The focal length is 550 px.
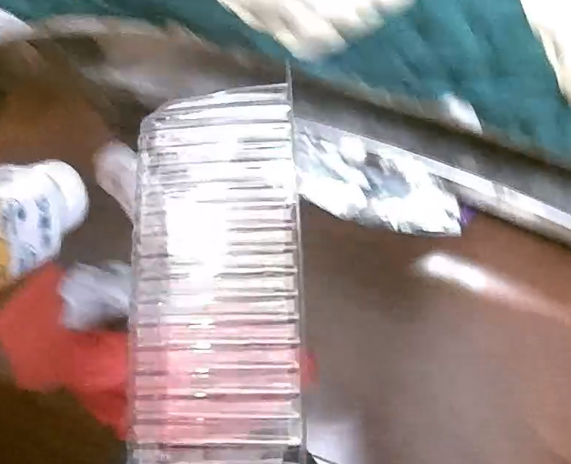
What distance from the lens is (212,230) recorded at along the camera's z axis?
13.0cm

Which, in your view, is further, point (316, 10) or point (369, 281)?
point (369, 281)

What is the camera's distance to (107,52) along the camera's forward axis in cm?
40.7

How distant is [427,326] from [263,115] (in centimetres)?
32.7

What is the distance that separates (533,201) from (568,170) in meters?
0.034

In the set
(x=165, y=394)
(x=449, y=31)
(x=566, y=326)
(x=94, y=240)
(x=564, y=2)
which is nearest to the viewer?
(x=165, y=394)

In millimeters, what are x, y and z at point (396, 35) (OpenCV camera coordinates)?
(49, -85, 221)

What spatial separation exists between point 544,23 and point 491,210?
0.249 meters

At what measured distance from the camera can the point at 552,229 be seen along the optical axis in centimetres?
40.5

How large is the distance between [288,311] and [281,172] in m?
0.034

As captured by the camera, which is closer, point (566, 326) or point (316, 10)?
point (316, 10)

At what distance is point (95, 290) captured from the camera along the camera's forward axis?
425 mm

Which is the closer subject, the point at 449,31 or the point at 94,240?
the point at 449,31

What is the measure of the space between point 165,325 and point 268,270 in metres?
0.027

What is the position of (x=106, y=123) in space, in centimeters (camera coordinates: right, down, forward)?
(-17.5, -11.3, 52.3)

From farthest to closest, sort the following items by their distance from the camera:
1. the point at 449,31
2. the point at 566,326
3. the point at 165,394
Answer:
the point at 566,326 → the point at 449,31 → the point at 165,394

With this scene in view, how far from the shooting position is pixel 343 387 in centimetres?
41.9

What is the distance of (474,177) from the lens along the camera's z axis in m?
0.371

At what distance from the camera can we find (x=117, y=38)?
40.0cm

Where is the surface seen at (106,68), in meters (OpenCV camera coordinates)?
(-0.141, -0.139, 0.420)

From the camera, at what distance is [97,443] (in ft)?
1.404

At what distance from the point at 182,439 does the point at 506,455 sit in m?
0.362

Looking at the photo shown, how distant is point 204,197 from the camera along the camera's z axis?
0.435 ft
